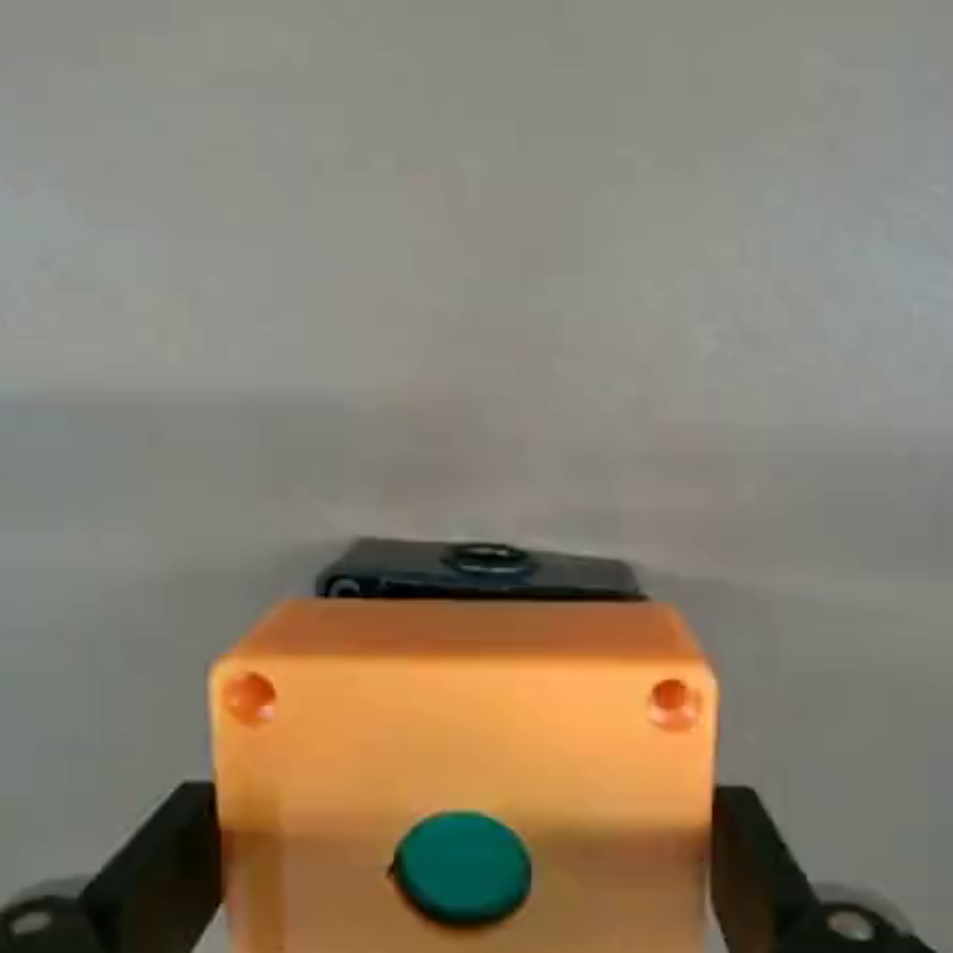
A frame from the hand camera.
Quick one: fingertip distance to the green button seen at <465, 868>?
Around 1in to the green button seen at <465, 868>.
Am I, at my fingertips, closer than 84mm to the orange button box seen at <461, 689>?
Yes
